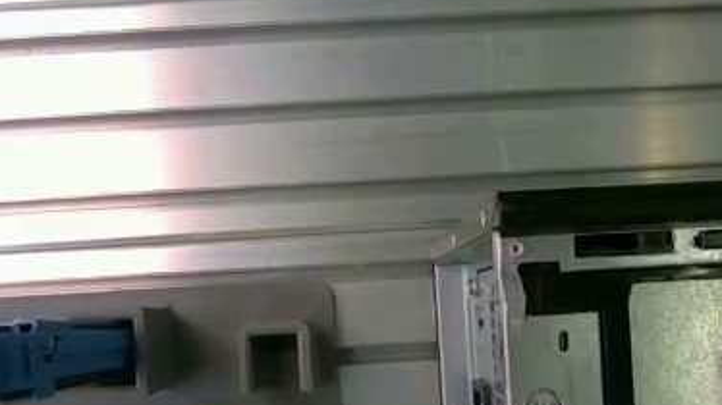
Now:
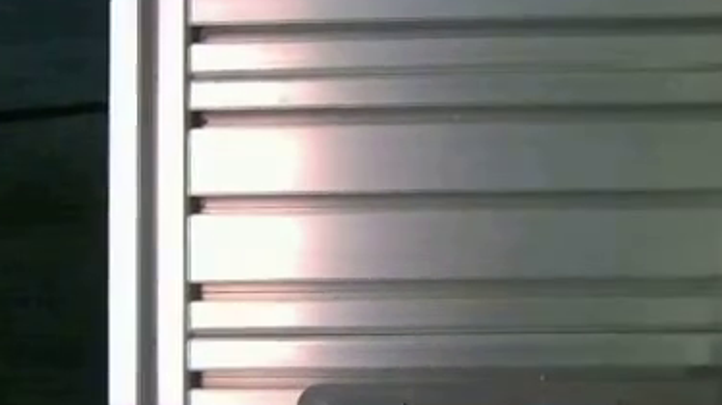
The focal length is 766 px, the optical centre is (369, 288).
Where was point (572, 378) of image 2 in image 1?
[132, 287]
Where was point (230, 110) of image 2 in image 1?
out of view
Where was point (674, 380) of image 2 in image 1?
[224, 283]
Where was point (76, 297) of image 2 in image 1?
out of view
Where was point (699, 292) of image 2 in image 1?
[248, 201]
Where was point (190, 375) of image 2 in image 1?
out of view
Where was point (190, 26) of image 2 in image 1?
out of view
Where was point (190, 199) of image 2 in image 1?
out of view
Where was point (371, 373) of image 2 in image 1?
out of view
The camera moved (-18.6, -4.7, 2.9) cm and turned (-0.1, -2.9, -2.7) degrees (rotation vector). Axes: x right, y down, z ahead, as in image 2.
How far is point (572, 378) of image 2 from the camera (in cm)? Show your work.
Same point in image 1: (132, 287)
Lens distortion: small
Without the rotation = (132, 287) rotated by (0.1, 2.9, 2.7) degrees = (174, 276)
Disparity in x = 174 - 572 = -398 px
Pixels from centre = 174 - 369 = -195 px
Depth = (focal length · move right - pixels from centre · move ahead) / disparity = (766 · (-18.6) - (-195) · 2.9) / (-398) = (-14247.6 - (-565.5)) / (-398) = -13682.1 / (-398) = 34.4 cm
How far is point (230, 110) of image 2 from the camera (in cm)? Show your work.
Same point in image 1: out of view, so can't triangulate
Depth by eye ≈ 35.3 cm
